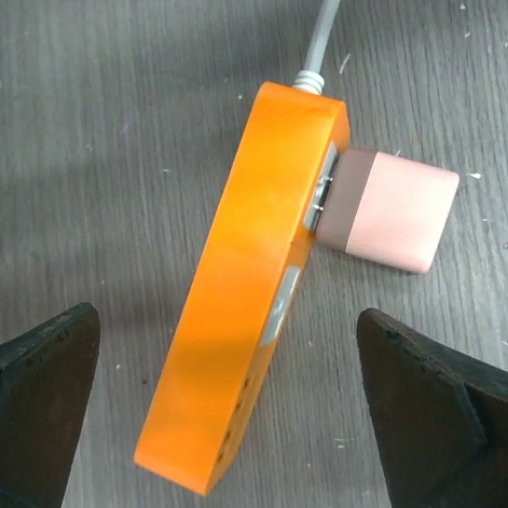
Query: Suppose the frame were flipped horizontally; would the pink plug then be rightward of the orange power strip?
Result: No
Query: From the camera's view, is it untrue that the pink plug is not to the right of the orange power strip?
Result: Yes
